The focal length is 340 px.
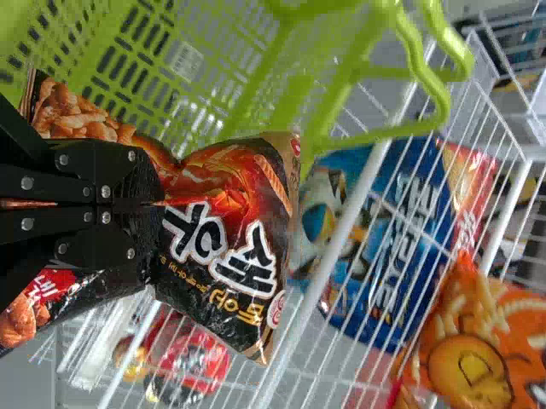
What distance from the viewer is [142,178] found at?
150 millimetres

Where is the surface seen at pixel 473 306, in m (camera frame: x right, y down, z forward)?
(0.195, 0.104, 0.331)

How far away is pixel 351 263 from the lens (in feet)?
1.43

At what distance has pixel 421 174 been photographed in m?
0.41

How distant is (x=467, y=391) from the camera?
305 millimetres

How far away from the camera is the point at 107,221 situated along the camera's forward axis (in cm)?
12.8

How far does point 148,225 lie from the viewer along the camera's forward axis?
0.528ft

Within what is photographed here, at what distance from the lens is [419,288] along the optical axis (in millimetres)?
414

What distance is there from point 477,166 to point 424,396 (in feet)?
0.91

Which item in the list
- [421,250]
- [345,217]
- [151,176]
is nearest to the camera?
[151,176]

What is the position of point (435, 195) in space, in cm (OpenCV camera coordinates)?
(19.4, -0.9, 41.0)

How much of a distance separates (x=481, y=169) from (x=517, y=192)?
2.56 inches

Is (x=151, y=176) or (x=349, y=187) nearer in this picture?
(x=151, y=176)

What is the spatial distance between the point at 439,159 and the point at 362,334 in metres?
0.24

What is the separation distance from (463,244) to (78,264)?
429mm

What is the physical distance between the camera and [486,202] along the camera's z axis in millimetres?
427

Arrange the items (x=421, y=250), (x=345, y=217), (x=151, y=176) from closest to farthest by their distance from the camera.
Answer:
(x=151, y=176), (x=345, y=217), (x=421, y=250)

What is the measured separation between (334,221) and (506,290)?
0.21 m

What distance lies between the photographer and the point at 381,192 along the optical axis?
430 mm

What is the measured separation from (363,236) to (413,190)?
0.09m

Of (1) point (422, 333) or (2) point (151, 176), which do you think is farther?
(1) point (422, 333)

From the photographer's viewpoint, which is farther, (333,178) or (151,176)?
(333,178)

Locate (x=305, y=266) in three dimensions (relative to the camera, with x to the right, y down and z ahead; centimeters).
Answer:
(4.1, 9.1, 47.7)
